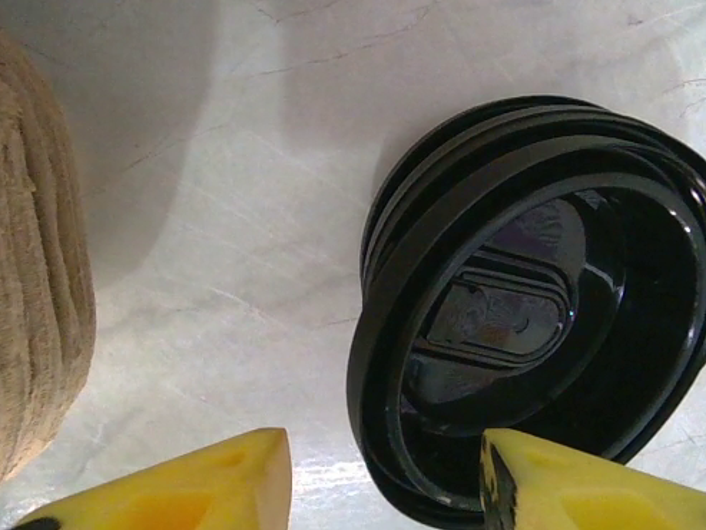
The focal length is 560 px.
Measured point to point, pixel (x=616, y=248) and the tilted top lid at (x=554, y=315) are twenty-six millimetres apart.
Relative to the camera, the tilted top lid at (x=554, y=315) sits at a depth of one hundred thirty-two millimetres.
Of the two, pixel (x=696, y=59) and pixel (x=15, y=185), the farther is pixel (x=696, y=59).
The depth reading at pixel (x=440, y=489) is one hundred seventeen millimetres.
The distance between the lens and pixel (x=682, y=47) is one hundred sixty-three millimetres.
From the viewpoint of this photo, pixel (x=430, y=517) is one hundred twenty-one millimetres away.
